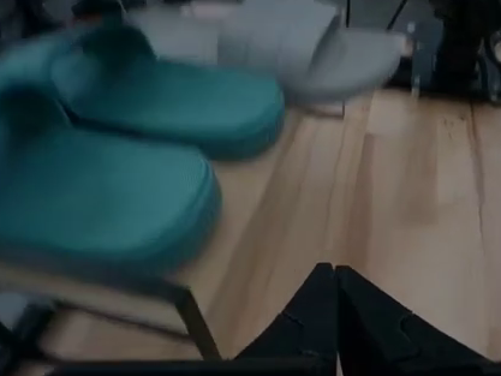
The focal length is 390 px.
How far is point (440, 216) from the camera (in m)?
0.421
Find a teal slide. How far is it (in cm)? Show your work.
Position in the image: (210, 107)
Edge pixels: (47, 59), (283, 121)
Span in pixels = √((283 - 47)² + (121 - 59)²) = 244 px
True span ≈ 16.2 cm
Depth = focal length × true span / span in pixels = 390 × 16.2 / 244 = 25.9 cm
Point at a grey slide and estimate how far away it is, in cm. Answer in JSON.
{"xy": [282, 37], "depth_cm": 29.0}
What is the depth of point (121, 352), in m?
0.341
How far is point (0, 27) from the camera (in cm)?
242.7
